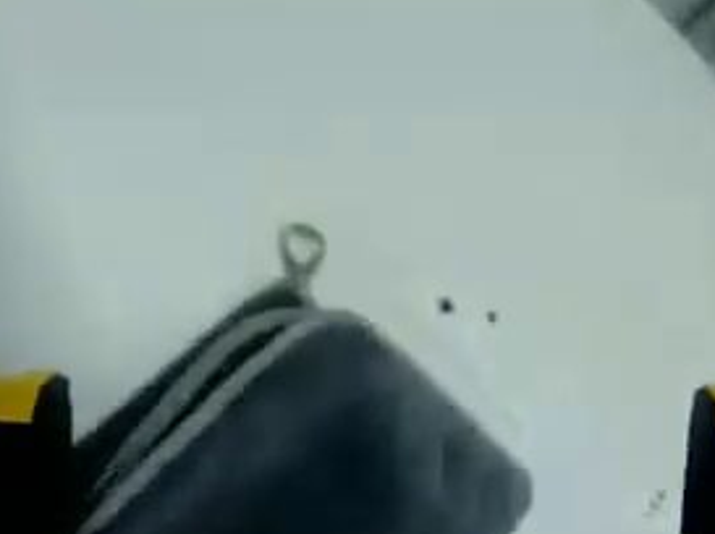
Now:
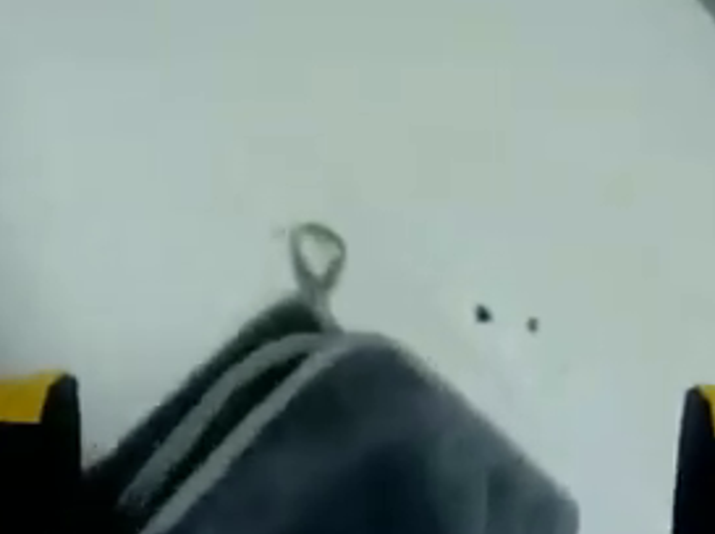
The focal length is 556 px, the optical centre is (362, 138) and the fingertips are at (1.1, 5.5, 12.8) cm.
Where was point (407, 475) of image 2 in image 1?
[374, 447]
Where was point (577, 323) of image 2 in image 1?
[537, 319]
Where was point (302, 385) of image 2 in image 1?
[276, 355]
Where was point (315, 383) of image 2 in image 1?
[288, 353]
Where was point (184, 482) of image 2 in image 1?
[163, 443]
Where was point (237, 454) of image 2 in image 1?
[212, 416]
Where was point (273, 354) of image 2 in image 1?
[253, 327]
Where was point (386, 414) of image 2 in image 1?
[349, 383]
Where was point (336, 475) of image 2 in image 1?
[304, 439]
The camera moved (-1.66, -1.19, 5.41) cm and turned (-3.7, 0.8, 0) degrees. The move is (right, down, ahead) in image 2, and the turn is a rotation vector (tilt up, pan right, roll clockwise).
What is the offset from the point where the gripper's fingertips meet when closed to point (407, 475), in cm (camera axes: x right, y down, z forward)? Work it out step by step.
Same point in image 1: (374, 447)
Lens distortion: too large to triangulate
Depth ~ 18.2 cm
Right of the camera ~ 1.7 cm
Down from the camera ~ 12.8 cm
Offset = (right, down, depth) - fingertips = (1.7, 12.8, 18.2) - (1.1, 5.5, 12.8) = (0.6, 7.3, 5.4) cm
If I closed now, would that point be between the fingertips? no
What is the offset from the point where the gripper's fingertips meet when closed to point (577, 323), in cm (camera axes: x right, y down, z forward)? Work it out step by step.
Same point in image 1: (537, 319)
Lens distortion: too large to triangulate
Depth ~ 29.3 cm
Right of the camera ~ 12.5 cm
Down from the camera ~ 10.7 cm
Offset = (right, down, depth) - fingertips = (12.5, 10.7, 29.3) - (1.1, 5.5, 12.8) = (11.4, 5.2, 16.5) cm
If I closed now, would that point be between the fingertips? no
